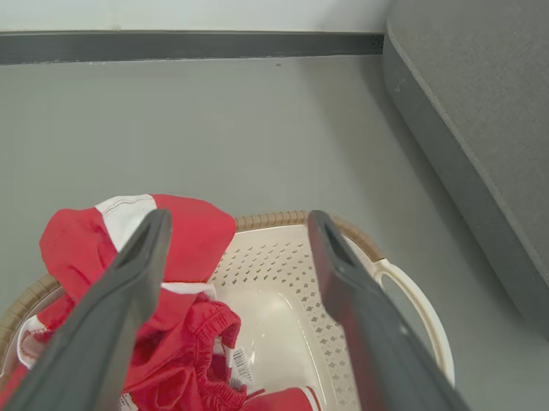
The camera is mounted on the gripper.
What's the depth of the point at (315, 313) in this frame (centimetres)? I'd estimate 36.9 centimetres.
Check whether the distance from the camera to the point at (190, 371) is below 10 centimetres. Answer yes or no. No.
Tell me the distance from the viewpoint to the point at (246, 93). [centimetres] Close to 54.4 centimetres.
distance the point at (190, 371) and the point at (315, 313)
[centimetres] About 14.7 centimetres, straight-line.
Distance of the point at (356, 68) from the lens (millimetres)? 654 millimetres or so.
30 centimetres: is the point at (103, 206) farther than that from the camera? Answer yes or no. No.
